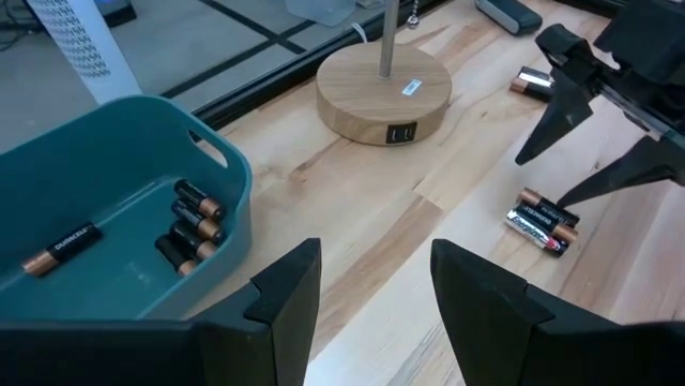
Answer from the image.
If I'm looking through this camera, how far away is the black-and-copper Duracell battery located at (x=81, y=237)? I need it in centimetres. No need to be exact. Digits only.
26
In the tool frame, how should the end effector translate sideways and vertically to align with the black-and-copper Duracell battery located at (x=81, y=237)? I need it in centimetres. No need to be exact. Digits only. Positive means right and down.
-21, 6
